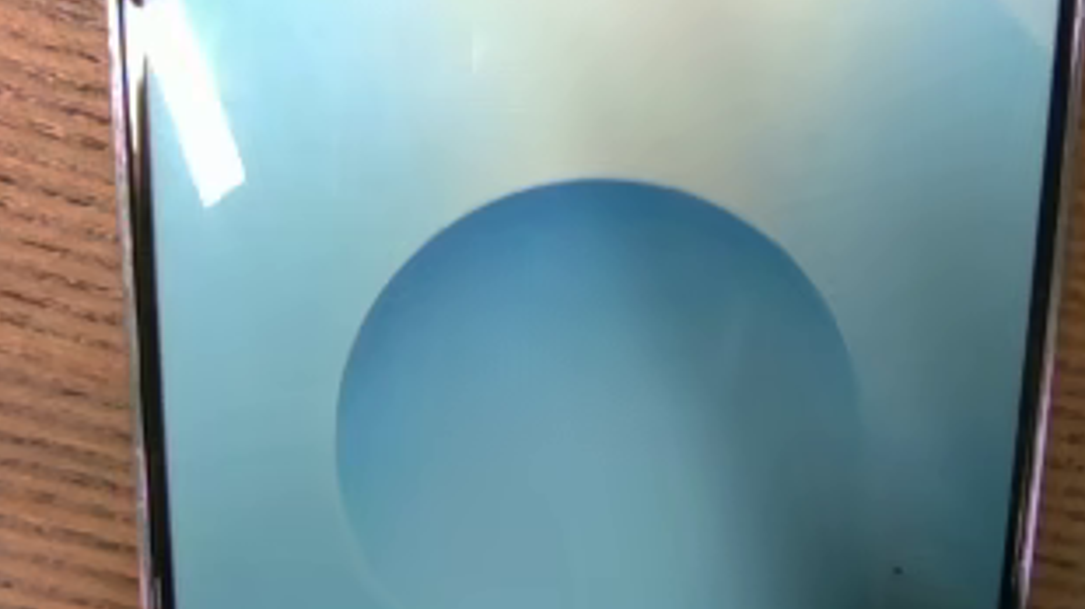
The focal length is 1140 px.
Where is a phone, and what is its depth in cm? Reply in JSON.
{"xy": [593, 75], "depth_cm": 8.6}
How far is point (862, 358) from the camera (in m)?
0.096
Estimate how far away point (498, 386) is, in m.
0.093
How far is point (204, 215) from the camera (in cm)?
8.7
